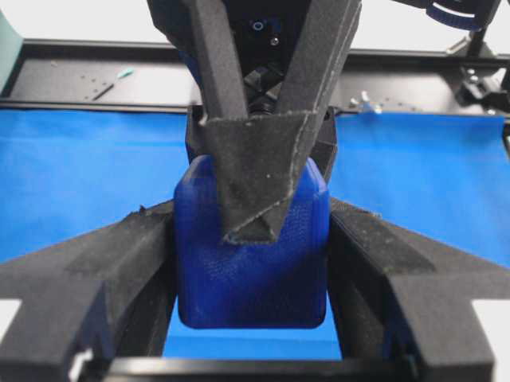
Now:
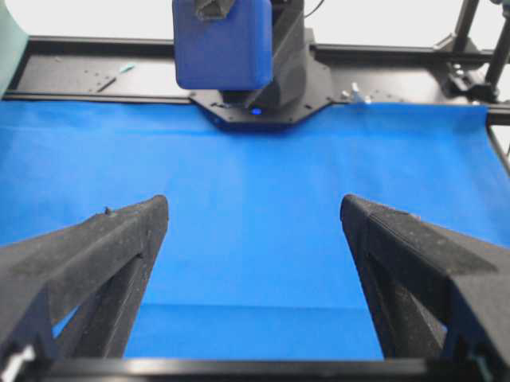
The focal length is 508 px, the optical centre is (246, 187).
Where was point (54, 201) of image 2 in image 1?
[46, 219]
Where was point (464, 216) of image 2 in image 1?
[480, 237]
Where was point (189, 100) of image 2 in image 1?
[190, 109]
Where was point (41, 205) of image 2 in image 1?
[33, 224]
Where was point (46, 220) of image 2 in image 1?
[37, 240]
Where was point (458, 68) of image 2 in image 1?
[472, 73]
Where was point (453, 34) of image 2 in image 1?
[467, 38]
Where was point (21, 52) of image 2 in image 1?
[15, 56]
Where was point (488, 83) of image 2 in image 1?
[504, 90]
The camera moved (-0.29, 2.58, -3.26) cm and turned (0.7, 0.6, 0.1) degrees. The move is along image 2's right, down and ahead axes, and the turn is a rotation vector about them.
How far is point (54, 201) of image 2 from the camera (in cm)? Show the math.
Match in image 1: (46, 219)
Lens distortion: small
Without the rotation = (46, 219) rotated by (-0.7, -0.6, -0.1) degrees = (40, 226)
Disparity in y = 226 − 201 = 25 px
Pixels from centre = 226 − 187 = 39 px
Depth = (focal length × move down − pixels from centre × move ahead) ÷ disparity = (508 × 2.58 − 39 × (-3.26)) ÷ 25 = (1310.64 − (-127.14)) ÷ 25 = 1437.78 ÷ 25 = 57.5 cm
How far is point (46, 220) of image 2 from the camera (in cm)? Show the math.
Match in image 1: (37, 240)
Lens distortion: small
Without the rotation = (37, 240) rotated by (-0.7, -0.6, -0.1) degrees = (31, 247)
Disparity in y = 247 − 220 = 27 px
Pixels from centre = 247 − 187 = 60 px
Depth = (focal length × move down − pixels from centre × move ahead) ÷ disparity = (508 × 2.58 − 60 × (-3.26)) ÷ 27 = (1310.64 − (-195.6)) ÷ 27 = 1506.24 ÷ 27 = 55.8 cm
